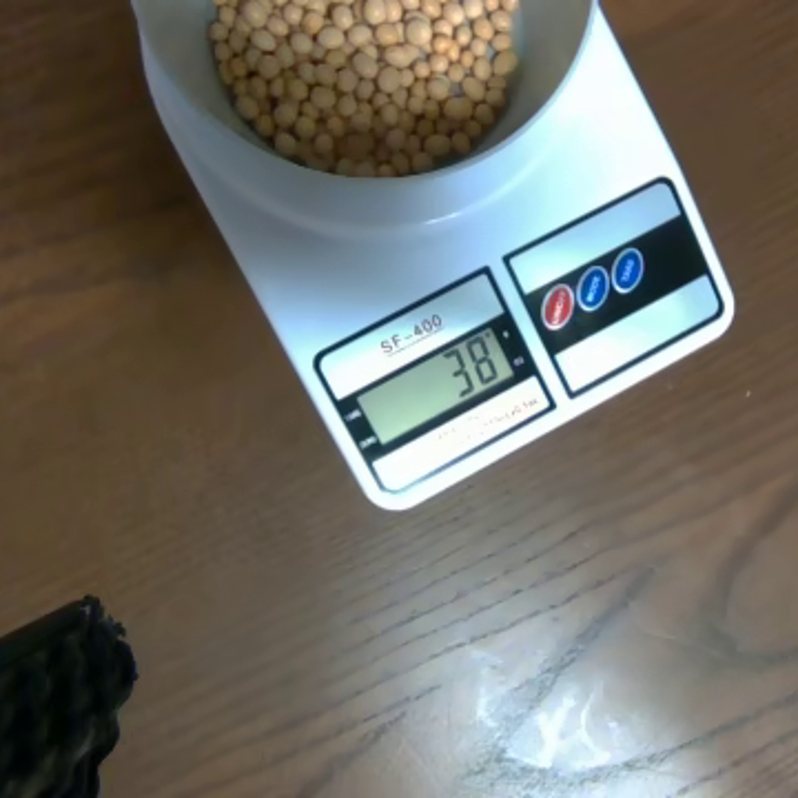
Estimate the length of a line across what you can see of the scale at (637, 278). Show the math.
Physical span ~ 15.2 cm
Edge pixels: (242, 271), (629, 64)
Span in the image = sqrt((629 - 242)**2 + (271 - 64)**2) = 439 px
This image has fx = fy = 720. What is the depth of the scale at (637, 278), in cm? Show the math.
Depth = focal length * physical span / span in the image = 720 * 15.2 / 439 = 24.9 cm
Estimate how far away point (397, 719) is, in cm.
26.3
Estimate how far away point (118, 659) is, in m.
0.097
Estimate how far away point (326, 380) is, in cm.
24.0
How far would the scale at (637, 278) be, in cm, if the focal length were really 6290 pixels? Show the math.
Depth = focal length * physical span / span in the image = 6290 * 15.2 / 439 = 217.8 cm
